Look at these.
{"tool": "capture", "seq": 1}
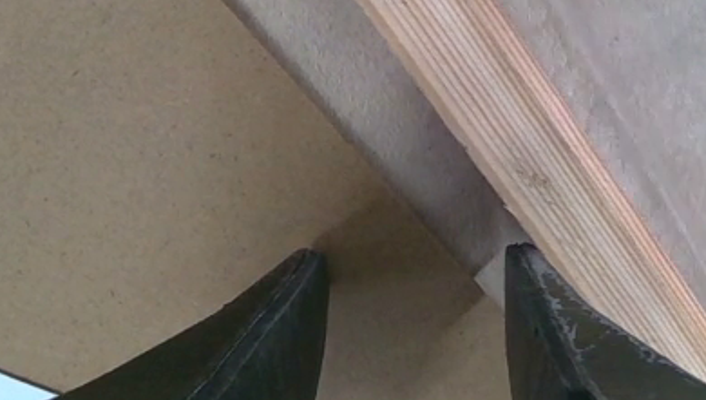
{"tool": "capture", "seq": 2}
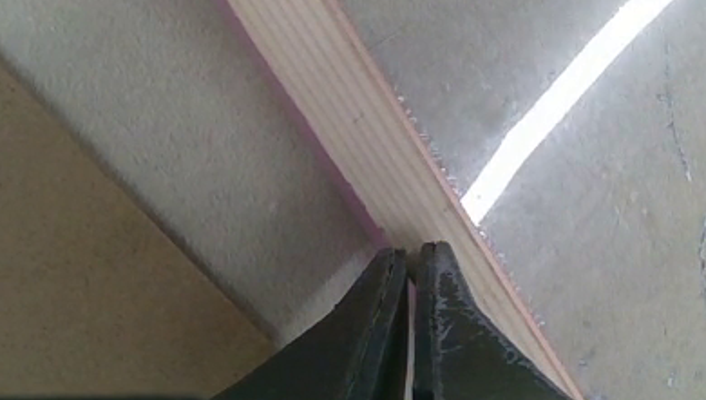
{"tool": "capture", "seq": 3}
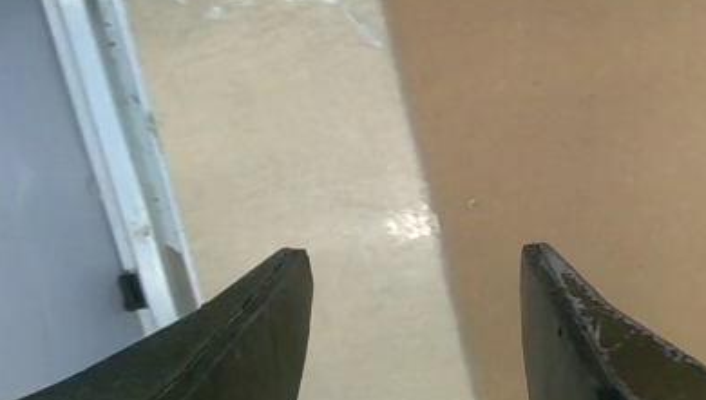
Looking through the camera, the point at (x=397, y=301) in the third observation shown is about 0.285 meters away.
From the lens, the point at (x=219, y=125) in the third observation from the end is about 0.148 meters away.
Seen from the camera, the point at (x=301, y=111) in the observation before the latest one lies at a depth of 0.157 meters.
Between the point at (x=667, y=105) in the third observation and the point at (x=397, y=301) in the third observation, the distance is 0.117 meters.
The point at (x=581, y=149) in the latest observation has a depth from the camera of 0.255 meters.
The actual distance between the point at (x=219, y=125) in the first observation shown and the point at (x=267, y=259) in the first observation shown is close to 0.028 meters.
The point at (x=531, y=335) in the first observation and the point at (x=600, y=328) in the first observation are 0.010 meters apart.
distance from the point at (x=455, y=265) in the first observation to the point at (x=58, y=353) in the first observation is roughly 0.079 meters
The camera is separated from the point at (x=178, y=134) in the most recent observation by 0.272 meters.
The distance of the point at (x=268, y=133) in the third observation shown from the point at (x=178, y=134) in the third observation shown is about 0.031 meters.
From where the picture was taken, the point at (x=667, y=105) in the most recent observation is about 0.246 meters away.
